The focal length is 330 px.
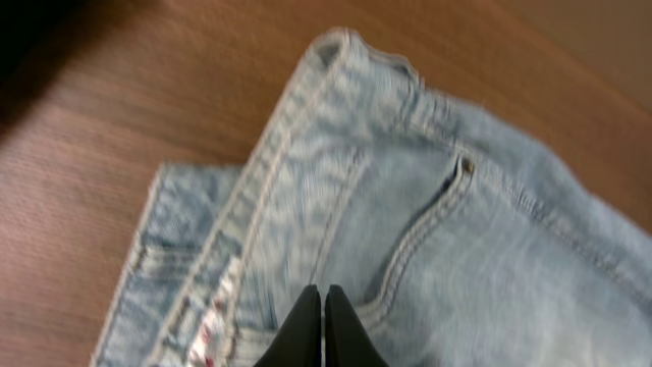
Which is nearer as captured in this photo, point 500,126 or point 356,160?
point 356,160

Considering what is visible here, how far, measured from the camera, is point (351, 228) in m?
0.186

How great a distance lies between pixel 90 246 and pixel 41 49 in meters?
0.093

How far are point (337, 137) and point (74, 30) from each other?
14.0cm

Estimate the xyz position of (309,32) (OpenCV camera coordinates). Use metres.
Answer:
(-0.011, -0.098, 0.212)

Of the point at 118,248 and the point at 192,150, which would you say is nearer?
the point at 118,248

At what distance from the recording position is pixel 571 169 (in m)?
0.290

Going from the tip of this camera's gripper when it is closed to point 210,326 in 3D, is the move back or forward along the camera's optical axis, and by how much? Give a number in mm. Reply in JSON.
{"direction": "forward", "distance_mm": 55}

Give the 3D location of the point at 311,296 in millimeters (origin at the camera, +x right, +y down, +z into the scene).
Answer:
(-4, 28, 84)

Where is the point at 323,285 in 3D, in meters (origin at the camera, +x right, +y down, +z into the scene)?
(-0.002, 0.053, 0.173)

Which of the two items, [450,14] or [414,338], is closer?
[414,338]

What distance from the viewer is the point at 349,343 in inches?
2.44

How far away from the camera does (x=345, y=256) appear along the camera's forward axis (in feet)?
0.598

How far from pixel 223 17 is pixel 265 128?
0.231ft

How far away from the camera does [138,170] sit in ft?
0.514

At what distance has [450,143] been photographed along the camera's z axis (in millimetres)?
222

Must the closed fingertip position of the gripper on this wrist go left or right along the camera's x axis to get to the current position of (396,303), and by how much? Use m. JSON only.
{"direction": "right", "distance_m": 0.041}

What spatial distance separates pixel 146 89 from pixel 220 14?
0.063 meters

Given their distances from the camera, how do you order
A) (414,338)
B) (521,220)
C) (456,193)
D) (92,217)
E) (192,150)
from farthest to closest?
1. (521,220)
2. (456,193)
3. (414,338)
4. (192,150)
5. (92,217)

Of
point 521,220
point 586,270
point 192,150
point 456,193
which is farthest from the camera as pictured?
point 586,270

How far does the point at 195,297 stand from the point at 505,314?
19.8cm

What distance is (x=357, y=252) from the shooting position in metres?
0.186

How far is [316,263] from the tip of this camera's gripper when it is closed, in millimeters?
78

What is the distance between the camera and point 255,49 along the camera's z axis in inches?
7.66

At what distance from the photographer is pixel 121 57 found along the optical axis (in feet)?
0.539

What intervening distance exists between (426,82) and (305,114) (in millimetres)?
111

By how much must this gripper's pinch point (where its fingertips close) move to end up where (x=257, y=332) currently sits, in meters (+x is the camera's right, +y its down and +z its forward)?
(-0.032, 0.036, 0.059)
